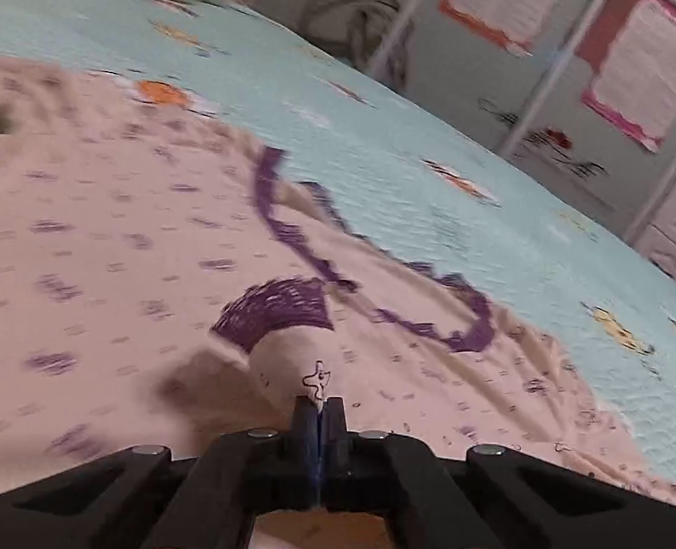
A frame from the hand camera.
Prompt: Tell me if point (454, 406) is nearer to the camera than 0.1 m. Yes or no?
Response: no

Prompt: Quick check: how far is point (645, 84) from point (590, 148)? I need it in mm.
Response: around 394 mm

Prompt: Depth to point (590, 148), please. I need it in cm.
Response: around 207.9 cm

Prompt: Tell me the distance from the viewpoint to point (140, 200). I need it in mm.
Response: around 286 mm

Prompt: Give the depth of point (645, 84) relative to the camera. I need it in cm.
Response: around 190.7 cm

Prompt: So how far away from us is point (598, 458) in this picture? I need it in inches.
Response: around 11.0 in

